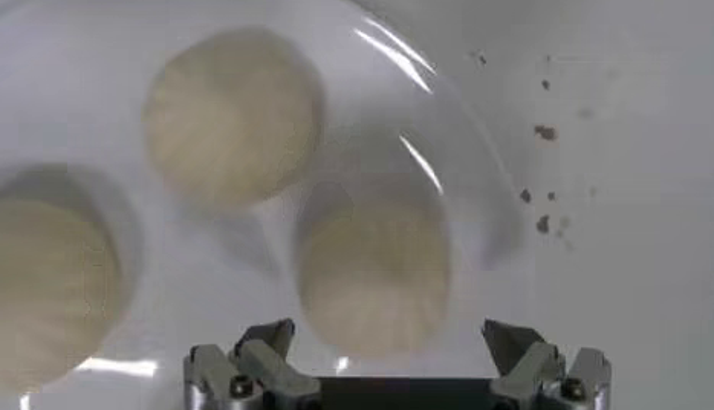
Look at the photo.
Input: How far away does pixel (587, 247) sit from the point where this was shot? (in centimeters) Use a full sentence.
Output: The z-distance from the camera to pixel (587, 247) is 30.3 cm.
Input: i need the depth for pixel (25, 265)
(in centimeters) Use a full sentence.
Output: Looking through the camera, pixel (25, 265) is about 23.5 cm away.
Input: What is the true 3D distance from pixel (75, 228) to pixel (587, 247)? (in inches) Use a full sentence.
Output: Going straight from pixel (75, 228) to pixel (587, 247) covers 11.2 in.
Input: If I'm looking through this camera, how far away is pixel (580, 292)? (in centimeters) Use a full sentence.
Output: The distance between the lens and pixel (580, 292) is 30.0 cm.
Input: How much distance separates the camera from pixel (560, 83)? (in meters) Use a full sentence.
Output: Looking through the camera, pixel (560, 83) is about 0.304 m away.
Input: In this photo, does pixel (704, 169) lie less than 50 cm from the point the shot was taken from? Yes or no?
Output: Yes
